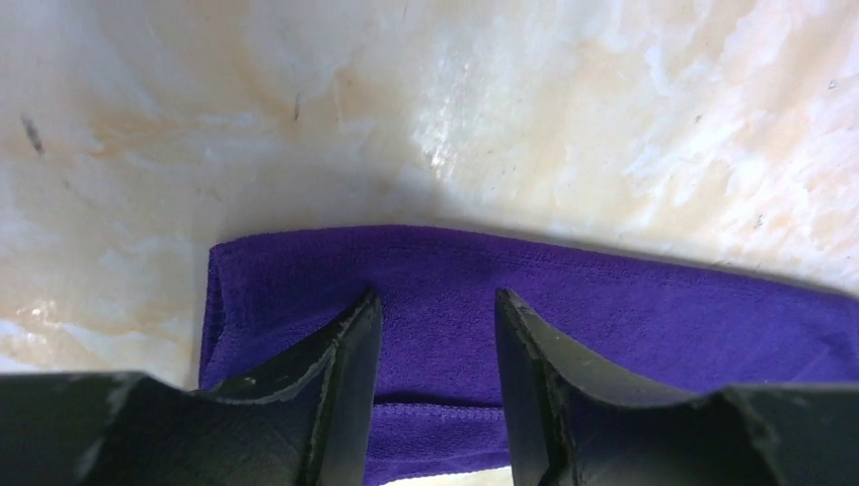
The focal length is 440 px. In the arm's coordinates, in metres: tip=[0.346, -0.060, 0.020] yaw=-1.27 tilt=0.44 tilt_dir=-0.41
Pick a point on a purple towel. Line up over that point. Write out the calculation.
Purple towel: pixel (702, 328)
Where the gripper would land: (431, 289)
Offset right in the picture ≈ 0.146 m
Offset up in the picture ≈ -0.059 m
Picture right, in the arm's axes = (cos(yaw), sin(yaw)) = (cos(-1.27), sin(-1.27)) = (0.296, -0.955)
Picture up, in the arm's axes = (-sin(yaw), cos(yaw)) = (0.955, 0.296)
Move = offset right × picture right + offset up × picture up = 0.146 × (0.296, -0.955) + (-0.059) × (0.955, 0.296) = (-0.013, -0.157) m
Target = tip + move = (0.346, -0.060) + (-0.013, -0.157) = (0.333, -0.217) m
Distance to move = √((-0.013)² + (-0.157)²) = 0.158 m
Already lined up (within 0.02 m)? 0.158 ≥ 0.02, so no
